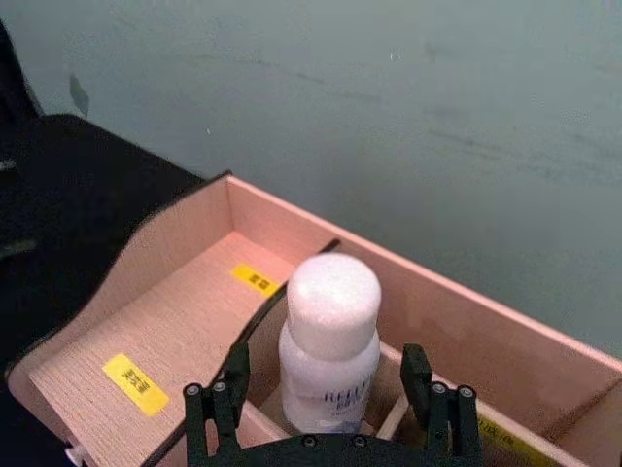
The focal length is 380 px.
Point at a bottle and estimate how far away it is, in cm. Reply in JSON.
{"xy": [328, 342], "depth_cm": 13.8}
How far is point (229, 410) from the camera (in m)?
0.126
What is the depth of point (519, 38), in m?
0.238
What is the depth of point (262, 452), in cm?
10.0
